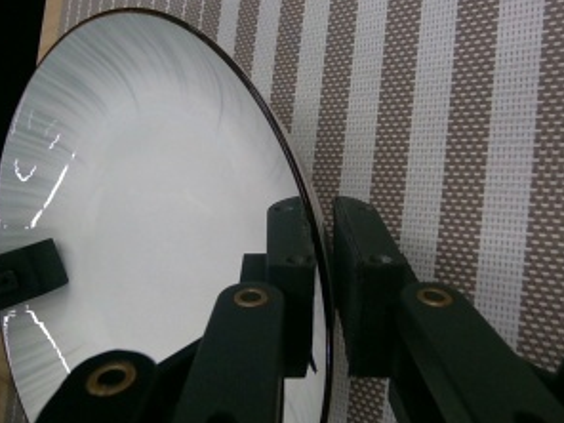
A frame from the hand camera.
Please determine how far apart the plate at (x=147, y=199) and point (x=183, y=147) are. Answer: Approximately 31mm.
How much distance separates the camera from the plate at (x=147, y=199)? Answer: Approximately 178mm.
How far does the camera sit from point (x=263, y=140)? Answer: Approximately 129mm.
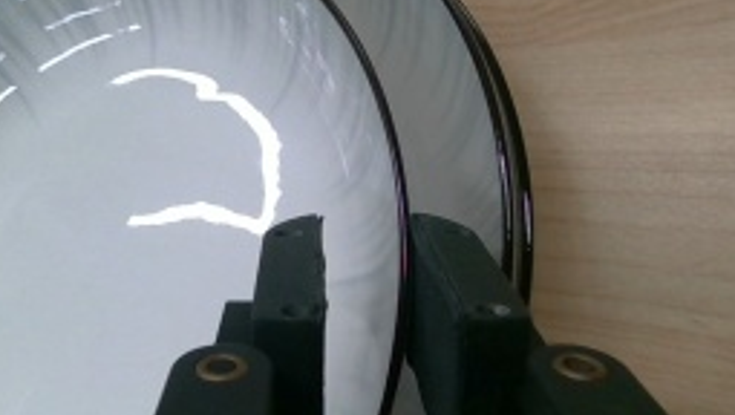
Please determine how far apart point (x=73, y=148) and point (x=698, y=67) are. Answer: Approximately 168mm.
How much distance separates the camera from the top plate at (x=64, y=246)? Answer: Approximately 187mm.
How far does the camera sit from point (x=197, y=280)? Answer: Approximately 166mm.
